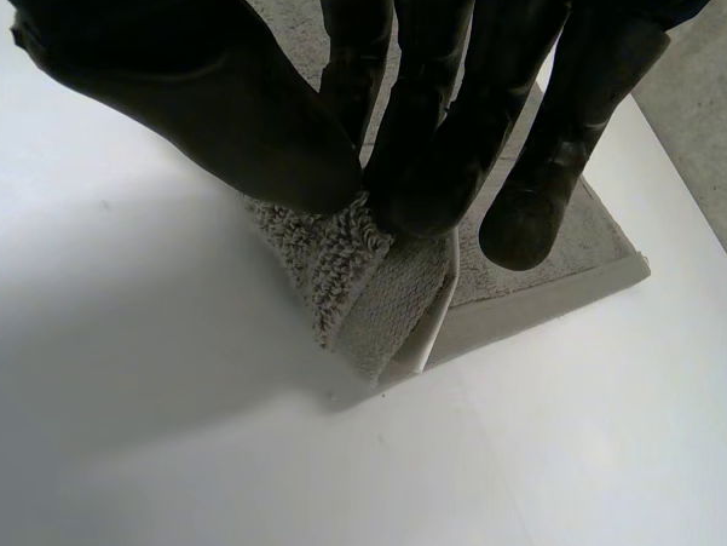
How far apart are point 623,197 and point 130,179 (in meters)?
0.42

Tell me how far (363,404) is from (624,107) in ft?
1.90

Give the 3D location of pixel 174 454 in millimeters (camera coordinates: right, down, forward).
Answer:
(-53, 51, 132)

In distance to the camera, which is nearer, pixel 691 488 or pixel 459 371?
pixel 459 371

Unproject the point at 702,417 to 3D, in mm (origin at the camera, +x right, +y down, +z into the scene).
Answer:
(244, 104, 339)

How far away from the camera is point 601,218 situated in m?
0.37

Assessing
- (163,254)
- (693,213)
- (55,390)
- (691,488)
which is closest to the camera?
(55,390)

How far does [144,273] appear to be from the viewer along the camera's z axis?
14.9 centimetres

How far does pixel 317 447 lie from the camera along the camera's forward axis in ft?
0.52

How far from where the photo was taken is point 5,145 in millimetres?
142

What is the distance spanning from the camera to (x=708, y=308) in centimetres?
44.6

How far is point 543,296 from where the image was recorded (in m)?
0.28

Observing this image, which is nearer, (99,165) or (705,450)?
(99,165)

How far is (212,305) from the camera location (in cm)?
15.7

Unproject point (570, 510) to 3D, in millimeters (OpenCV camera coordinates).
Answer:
(96, 110, 218)

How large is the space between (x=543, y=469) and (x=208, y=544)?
0.512ft

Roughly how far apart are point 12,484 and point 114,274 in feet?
0.20

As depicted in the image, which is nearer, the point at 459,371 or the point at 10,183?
the point at 10,183

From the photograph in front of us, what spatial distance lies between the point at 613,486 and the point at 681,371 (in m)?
0.15

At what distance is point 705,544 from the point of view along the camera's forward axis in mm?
274

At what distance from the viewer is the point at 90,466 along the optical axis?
4.75 inches

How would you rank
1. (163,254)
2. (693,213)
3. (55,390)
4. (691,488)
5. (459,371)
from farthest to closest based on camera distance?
(693,213), (691,488), (459,371), (163,254), (55,390)

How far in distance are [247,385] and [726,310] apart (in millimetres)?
518
